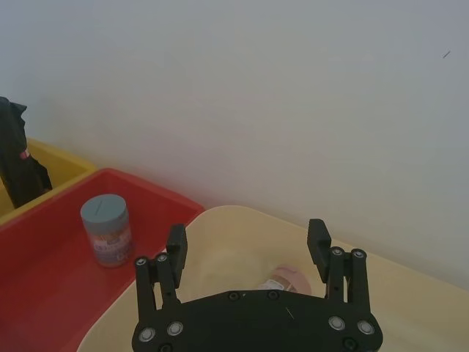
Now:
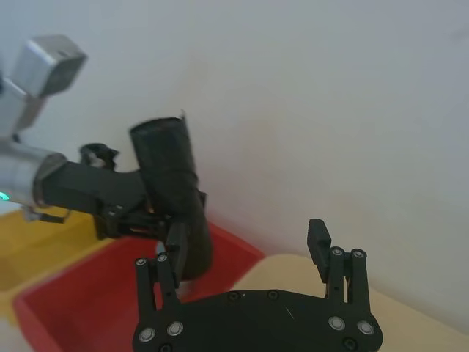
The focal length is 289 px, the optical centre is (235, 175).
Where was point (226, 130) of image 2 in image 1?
[150, 74]
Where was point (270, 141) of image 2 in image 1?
[200, 83]
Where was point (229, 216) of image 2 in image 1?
[165, 172]
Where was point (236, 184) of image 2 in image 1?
[168, 135]
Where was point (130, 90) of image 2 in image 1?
[30, 30]
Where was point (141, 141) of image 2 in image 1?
moved
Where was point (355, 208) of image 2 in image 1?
[292, 150]
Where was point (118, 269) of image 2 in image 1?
[40, 239]
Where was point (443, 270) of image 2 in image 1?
[375, 204]
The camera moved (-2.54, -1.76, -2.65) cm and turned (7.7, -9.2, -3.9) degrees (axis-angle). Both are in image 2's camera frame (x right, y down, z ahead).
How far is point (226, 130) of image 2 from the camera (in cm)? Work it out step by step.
Same point in image 1: (150, 74)
Lens distortion: small
Corrected for the turn = (150, 74) rotated by (-7.7, 9.2, 3.9) degrees = (206, 115)
Disparity in x = 206 − 226 = -20 px
Pixels from centre = 206 − 235 = -29 px
Depth = (focal length × move right − pixels from centre × move ahead) / disparity = (289 × (-2.54) − (-29) × (-2.65)) / (-20) = (-734.06 − 76.85) / (-20) = -810.91 / (-20) = 40.5 cm
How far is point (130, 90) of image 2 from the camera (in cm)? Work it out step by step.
Same point in image 1: (30, 30)
Lens distortion: small
Corrected for the turn = (30, 30) rotated by (-7.7, 9.2, 3.9) degrees = (109, 76)
Disparity in x = 109 − 130 = -21 px
Pixels from centre = 109 − 235 = -126 px
Depth = (focal length × move right − pixels from centre × move ahead) / disparity = (289 × (-2.54) − (-126) × (-2.65)) / (-21) = (-734.06 − 333.9) / (-21) = -1067.96 / (-21) = 50.9 cm
